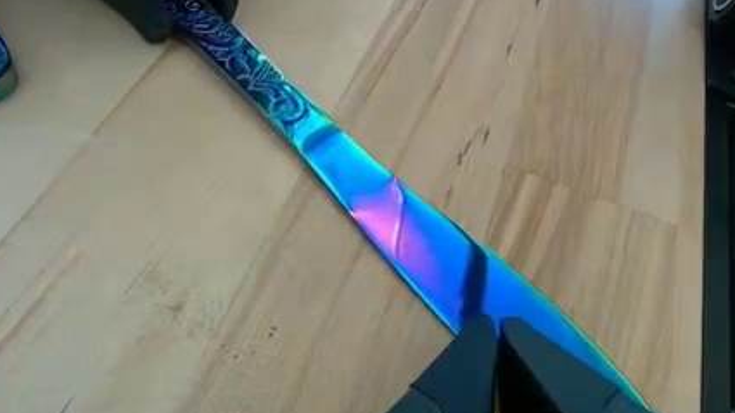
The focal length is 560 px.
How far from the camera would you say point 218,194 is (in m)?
0.144

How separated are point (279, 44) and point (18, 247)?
0.283 feet

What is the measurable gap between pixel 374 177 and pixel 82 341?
7.5cm

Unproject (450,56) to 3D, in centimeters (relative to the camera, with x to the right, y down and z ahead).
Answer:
(2.6, -4.7, 17.6)

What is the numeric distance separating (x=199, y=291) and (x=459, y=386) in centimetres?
7.6

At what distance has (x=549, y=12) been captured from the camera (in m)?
0.190

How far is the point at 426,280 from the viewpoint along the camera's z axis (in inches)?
5.20

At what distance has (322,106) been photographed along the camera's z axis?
0.161 m

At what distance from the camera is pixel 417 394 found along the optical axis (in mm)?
70

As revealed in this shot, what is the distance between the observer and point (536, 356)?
3.13 inches

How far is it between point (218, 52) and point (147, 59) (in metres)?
0.020

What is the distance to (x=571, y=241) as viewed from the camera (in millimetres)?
145

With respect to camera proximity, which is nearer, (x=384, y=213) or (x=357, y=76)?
(x=384, y=213)

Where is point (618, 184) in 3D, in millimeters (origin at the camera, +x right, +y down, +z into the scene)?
(73, -7, 156)

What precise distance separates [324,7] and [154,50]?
0.052 metres

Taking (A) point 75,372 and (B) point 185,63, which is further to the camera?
(B) point 185,63

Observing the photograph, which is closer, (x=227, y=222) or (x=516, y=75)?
(x=227, y=222)

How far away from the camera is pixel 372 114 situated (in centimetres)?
16.1

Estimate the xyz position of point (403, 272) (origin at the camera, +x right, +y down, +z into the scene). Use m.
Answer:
(0.009, 0.016, 0.133)

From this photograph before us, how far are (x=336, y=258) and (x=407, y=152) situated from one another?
0.123ft

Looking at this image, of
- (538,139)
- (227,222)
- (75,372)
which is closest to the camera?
(75,372)

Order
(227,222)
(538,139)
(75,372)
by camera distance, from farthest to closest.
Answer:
(538,139)
(227,222)
(75,372)

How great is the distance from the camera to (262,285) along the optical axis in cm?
13.1
